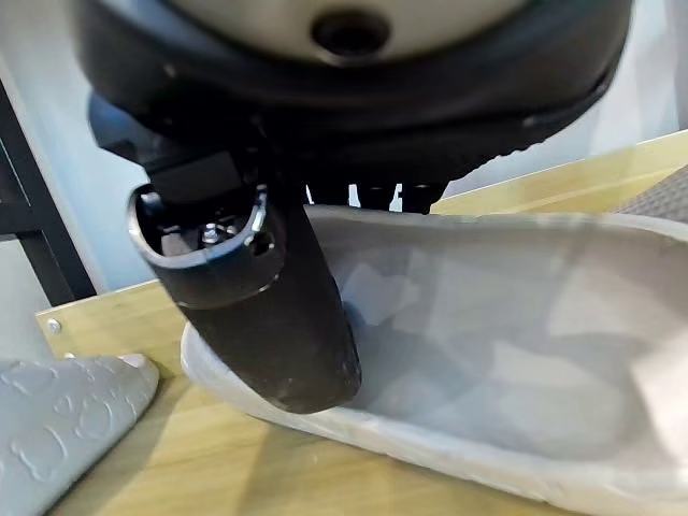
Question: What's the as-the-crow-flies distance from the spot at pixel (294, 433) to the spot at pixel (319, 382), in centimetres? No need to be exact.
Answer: 7 centimetres

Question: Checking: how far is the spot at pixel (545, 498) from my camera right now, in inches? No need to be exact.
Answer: 3 inches

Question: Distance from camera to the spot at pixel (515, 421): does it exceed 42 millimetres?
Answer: yes

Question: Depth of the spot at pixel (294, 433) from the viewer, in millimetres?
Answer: 144 millimetres

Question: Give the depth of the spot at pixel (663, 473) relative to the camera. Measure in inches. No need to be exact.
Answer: 3 inches

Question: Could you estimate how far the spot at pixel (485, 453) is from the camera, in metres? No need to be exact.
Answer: 0.09 metres

